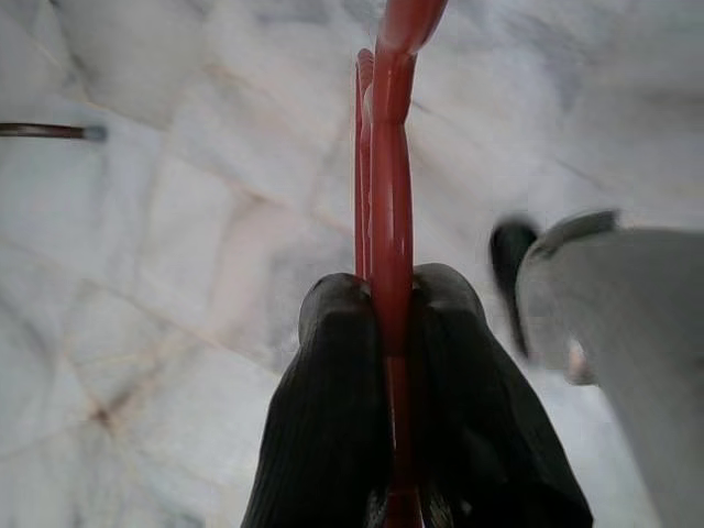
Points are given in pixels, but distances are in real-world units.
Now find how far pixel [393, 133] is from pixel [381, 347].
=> About 38 mm, straight-line.
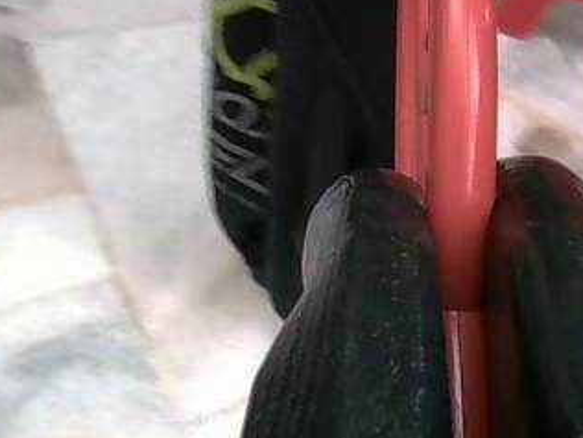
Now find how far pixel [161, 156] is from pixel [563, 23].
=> About 598 mm, straight-line.
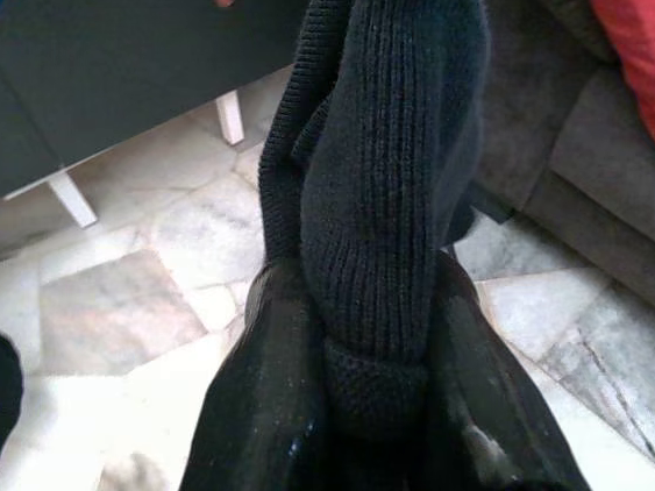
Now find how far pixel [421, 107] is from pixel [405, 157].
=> About 7 mm, straight-line.
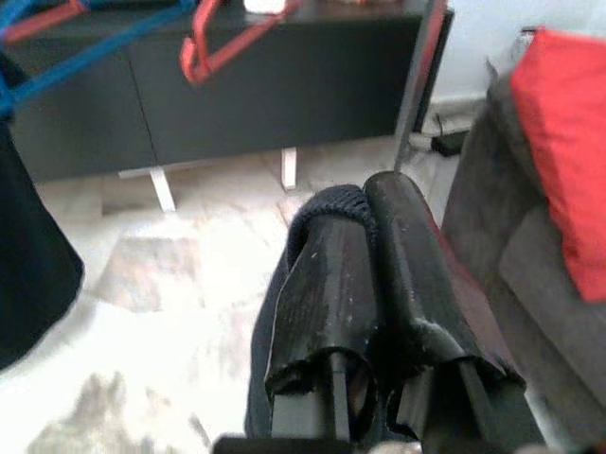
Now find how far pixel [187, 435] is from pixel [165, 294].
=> About 345 mm, straight-line.
